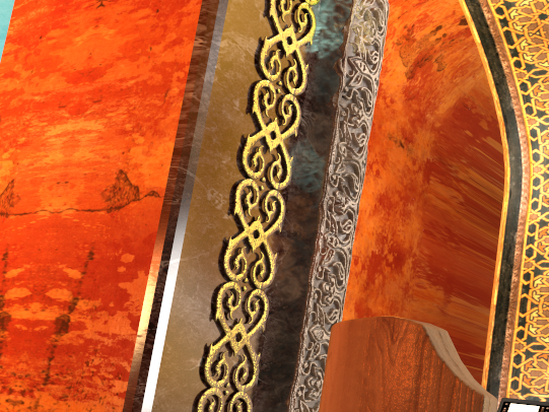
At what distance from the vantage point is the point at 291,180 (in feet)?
10.1

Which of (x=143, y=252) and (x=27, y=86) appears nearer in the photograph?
(x=143, y=252)

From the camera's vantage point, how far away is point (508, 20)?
20.5 feet

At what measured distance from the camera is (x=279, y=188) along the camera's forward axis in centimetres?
300

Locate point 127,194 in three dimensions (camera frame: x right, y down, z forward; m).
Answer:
(-0.45, -0.03, 2.82)

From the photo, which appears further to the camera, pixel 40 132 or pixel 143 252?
pixel 40 132

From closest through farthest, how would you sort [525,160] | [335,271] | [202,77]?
[202,77] < [335,271] < [525,160]

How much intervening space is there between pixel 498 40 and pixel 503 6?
0.97 feet

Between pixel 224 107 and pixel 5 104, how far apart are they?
3.34 feet

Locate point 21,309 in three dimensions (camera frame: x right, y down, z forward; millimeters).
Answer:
(-816, 345, 3001)

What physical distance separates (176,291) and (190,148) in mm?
438

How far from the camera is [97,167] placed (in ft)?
9.69

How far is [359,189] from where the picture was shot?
3193 mm

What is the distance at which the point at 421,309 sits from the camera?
31.9 feet

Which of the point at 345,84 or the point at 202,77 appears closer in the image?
the point at 202,77

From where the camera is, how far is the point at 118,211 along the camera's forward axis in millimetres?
2822

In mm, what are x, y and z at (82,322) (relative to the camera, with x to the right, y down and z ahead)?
(-579, 364, 2782)

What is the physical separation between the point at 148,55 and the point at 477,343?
28.3 ft

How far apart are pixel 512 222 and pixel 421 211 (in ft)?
9.96

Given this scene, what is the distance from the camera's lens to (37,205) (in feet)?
10.2

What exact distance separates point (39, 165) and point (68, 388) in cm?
84

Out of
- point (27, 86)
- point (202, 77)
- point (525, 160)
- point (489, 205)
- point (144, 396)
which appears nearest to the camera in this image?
point (144, 396)

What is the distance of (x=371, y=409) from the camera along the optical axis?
0.98 metres
